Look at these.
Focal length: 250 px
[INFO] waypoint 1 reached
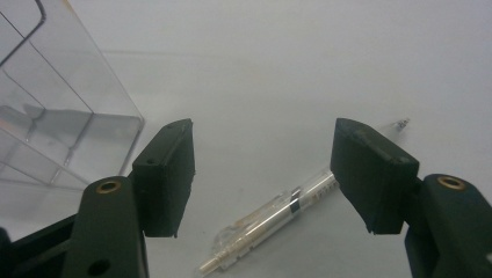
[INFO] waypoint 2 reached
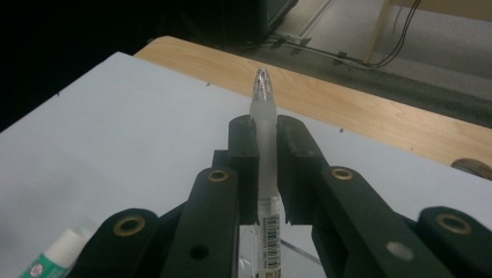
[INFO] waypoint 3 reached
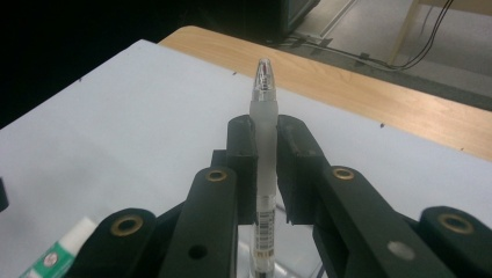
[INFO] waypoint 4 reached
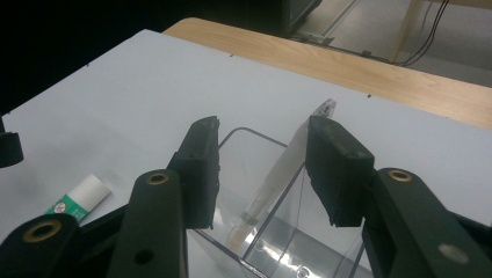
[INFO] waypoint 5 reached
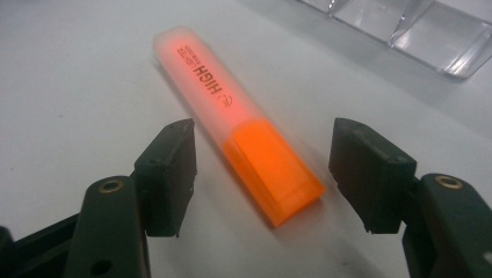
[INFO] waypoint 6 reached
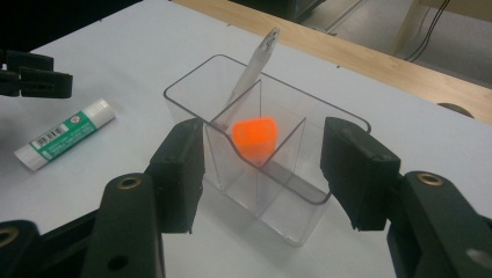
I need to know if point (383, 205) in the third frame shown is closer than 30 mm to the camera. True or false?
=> false
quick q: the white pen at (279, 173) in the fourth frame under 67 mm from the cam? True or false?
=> false
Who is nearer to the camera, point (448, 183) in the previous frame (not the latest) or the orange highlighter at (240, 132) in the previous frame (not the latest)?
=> point (448, 183) in the previous frame (not the latest)
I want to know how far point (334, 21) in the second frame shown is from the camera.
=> 1818 mm
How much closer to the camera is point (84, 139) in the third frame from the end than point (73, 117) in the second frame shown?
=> 58 mm
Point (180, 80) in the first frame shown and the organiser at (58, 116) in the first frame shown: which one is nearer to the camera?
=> the organiser at (58, 116) in the first frame shown
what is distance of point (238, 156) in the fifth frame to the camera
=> 103 mm
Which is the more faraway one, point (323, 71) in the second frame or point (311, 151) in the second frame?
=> point (323, 71) in the second frame
